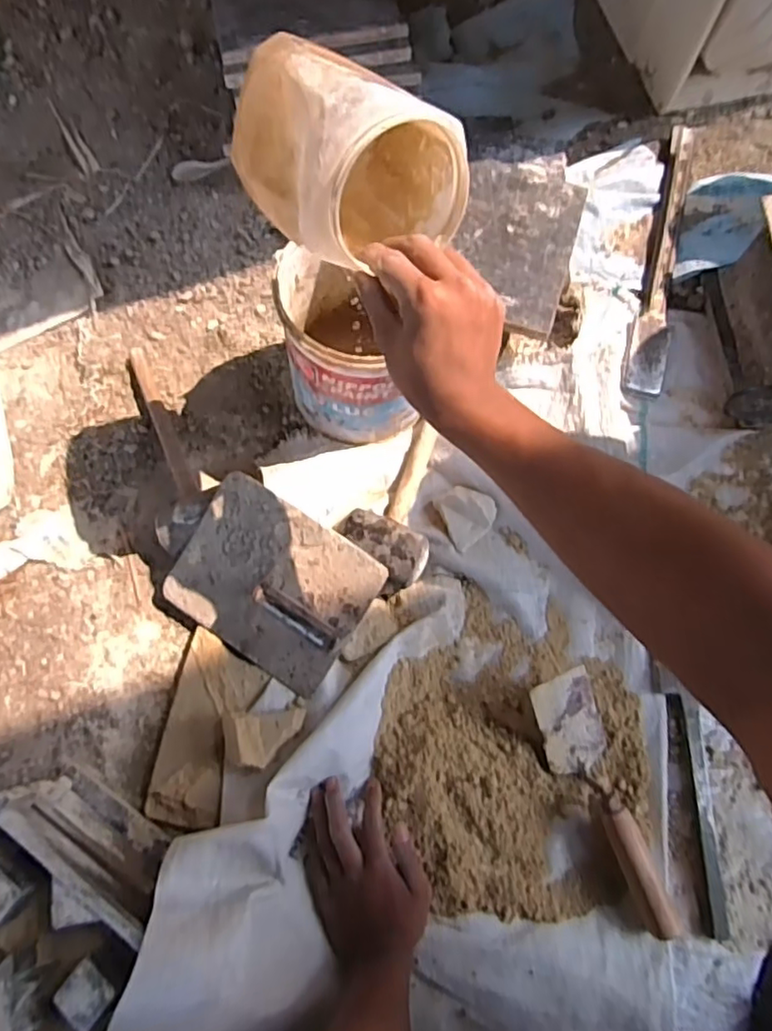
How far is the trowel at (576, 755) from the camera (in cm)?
64.0
